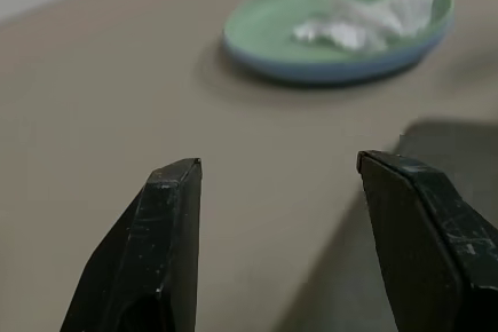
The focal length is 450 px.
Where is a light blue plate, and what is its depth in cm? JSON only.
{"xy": [259, 31], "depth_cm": 39.7}
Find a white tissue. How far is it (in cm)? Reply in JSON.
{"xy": [355, 25], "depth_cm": 37.6}
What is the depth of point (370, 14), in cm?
37.5
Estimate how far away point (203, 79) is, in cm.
34.5
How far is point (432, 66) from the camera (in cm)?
31.8
